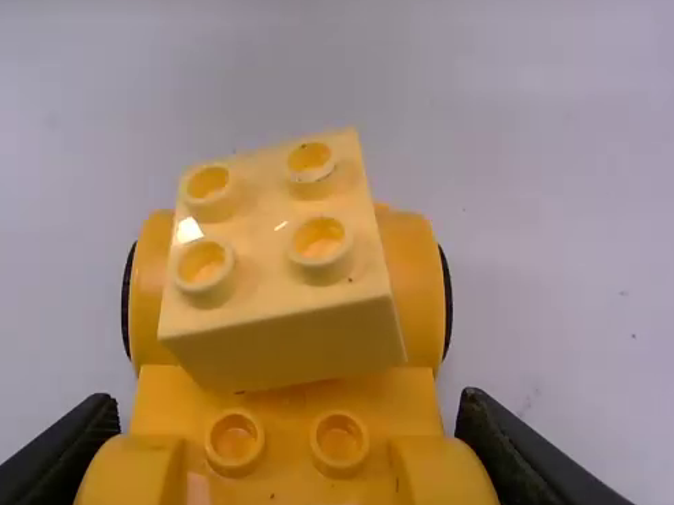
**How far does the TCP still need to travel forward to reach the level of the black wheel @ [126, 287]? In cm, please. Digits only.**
1.4

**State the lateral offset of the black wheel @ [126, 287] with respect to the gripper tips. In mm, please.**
left by 30

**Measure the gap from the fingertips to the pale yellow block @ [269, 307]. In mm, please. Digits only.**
33

